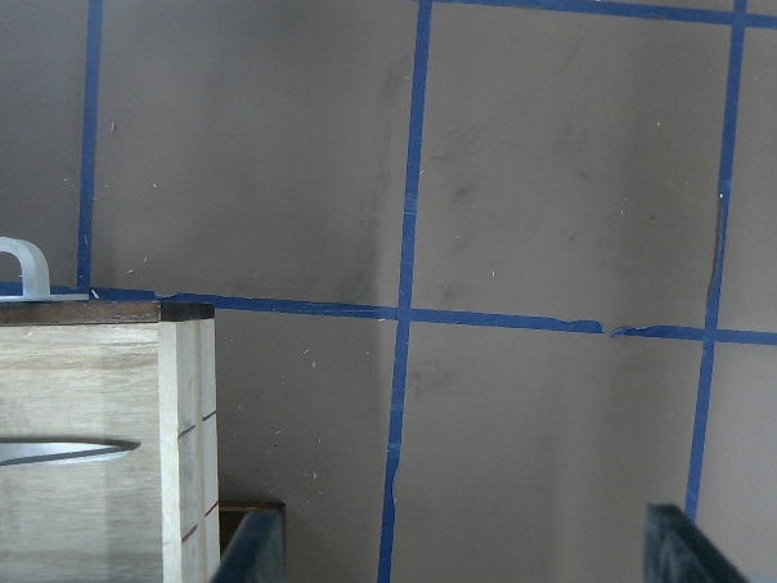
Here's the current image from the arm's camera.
Which side would I find the blade located at (x=16, y=449) on relative to my fingers, left or right?
[A] right
[B] left
B
gripper pushed 30 centimeters where it points... still short of the blade located at (x=16, y=449)?
[A] Yes
[B] No
B
